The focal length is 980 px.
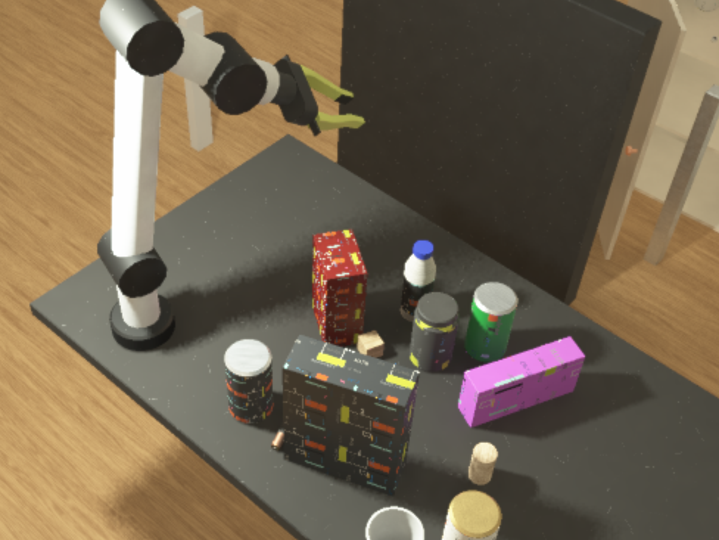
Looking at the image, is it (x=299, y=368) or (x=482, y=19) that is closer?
(x=299, y=368)

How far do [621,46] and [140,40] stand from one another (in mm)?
1368

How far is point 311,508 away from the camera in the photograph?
1.353m

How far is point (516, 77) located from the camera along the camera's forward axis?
2.463m

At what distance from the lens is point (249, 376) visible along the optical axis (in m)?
1.357

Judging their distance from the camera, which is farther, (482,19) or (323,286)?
(482,19)

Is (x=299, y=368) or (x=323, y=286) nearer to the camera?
(x=299, y=368)

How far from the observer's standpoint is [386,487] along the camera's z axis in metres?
1.360

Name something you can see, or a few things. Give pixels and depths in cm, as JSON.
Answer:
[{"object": "bottle", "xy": [417, 278], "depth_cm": 151.8}, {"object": "jar", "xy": [433, 331], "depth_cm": 144.9}, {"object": "box", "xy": [520, 381], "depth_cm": 142.0}]

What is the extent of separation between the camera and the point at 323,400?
126.6 centimetres

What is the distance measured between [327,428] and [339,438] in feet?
0.075

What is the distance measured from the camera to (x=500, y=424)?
1.464 metres

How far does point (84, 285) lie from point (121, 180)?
355mm

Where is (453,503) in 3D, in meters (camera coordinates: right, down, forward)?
(0.117, 0.294, 1.231)

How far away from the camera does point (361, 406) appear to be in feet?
4.087

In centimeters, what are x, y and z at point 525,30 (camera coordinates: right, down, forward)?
(39.8, -57.4, 236.5)

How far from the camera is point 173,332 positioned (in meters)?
1.548

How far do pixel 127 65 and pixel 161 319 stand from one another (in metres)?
0.462
